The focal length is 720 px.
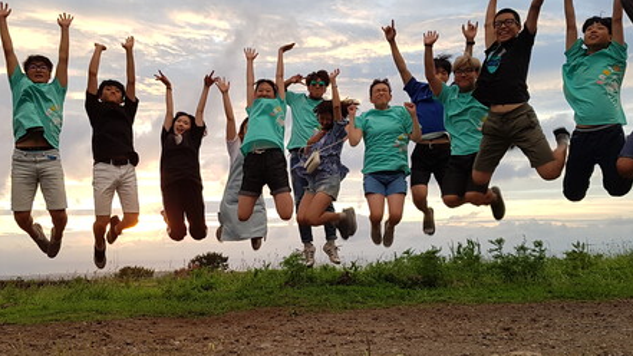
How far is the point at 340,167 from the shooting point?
1147cm

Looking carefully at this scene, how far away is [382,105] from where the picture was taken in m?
11.1

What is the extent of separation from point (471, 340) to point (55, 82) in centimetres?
604

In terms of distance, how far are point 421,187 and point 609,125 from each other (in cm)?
325

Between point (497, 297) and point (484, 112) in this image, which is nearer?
point (484, 112)

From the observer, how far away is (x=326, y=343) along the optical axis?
8.17 m

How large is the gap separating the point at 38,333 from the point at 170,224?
2628 millimetres

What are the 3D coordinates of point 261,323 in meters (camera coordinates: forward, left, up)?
(10.01, 0.77, -2.06)

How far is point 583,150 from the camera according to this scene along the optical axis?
27.1 feet

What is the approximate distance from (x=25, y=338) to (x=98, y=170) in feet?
8.14

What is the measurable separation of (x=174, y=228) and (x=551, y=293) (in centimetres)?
613

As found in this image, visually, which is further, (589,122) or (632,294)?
(632,294)

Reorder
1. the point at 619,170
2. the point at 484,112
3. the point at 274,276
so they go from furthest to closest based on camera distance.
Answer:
the point at 274,276 → the point at 484,112 → the point at 619,170

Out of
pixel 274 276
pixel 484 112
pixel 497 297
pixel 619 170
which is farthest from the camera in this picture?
pixel 274 276

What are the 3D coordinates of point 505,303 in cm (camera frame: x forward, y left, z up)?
(1098, -289, -192)

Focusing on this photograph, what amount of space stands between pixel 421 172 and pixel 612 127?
3157 mm

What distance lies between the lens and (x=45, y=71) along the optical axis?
30.2 feet

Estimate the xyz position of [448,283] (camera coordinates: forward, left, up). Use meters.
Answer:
(12.75, -2.34, -1.87)

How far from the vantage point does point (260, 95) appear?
10.8m

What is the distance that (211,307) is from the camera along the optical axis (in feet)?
37.8

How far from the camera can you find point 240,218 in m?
11.3

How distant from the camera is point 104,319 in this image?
1085 centimetres

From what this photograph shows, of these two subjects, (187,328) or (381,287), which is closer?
(187,328)
